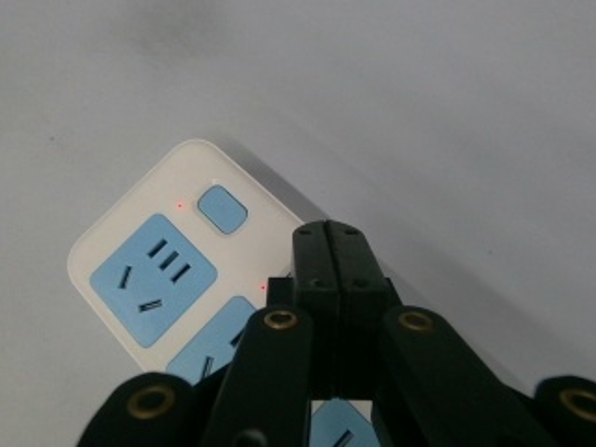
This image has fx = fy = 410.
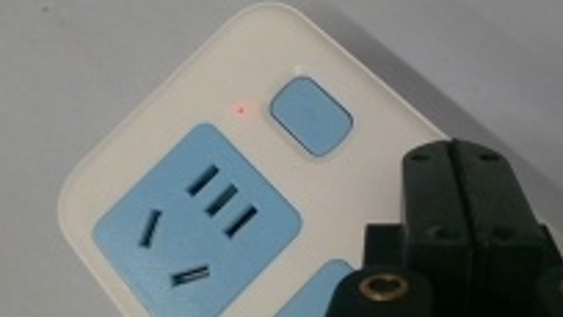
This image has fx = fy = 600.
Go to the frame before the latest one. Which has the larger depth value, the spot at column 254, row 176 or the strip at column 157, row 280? The spot at column 254, row 176.
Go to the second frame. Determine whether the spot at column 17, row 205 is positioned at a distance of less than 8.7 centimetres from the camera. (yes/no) No.
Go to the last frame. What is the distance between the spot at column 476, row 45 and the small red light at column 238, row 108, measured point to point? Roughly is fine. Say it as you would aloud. Six centimetres.
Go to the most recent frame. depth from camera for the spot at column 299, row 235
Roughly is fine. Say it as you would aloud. Twelve centimetres.
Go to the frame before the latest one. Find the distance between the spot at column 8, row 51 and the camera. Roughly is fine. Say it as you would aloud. Twenty-one centimetres.
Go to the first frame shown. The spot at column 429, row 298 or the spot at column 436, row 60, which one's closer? The spot at column 429, row 298.
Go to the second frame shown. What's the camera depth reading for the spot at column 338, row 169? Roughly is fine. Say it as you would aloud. Twelve centimetres.
